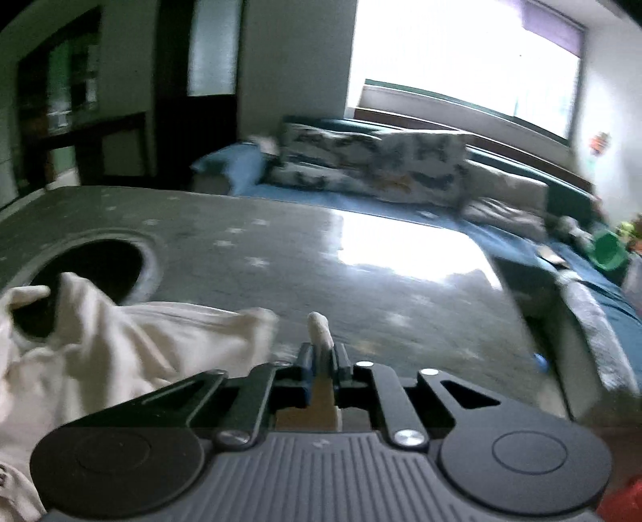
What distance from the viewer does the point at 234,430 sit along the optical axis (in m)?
0.057

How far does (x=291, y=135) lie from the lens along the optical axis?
66.79 inches

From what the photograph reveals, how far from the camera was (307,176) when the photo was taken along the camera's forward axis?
1.589 metres

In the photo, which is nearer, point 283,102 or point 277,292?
point 277,292

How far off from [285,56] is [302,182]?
3.203 ft

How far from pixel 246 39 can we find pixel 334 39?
0.629m

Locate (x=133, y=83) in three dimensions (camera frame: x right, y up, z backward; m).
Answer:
(-1.658, 1.703, -1.760)

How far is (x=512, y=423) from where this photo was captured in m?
0.052

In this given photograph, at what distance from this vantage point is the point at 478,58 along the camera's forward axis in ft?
5.860

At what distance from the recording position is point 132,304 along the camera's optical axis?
0.302 meters

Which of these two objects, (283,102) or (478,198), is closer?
(478,198)

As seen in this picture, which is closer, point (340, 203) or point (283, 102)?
point (340, 203)

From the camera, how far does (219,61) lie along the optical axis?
2.104m

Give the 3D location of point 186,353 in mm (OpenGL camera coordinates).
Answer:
(-128, -70, -252)

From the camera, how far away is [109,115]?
6.331 feet

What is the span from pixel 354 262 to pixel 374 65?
2.516 meters

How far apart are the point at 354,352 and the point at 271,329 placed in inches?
3.34

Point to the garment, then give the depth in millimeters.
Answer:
(120,341), 217 millimeters
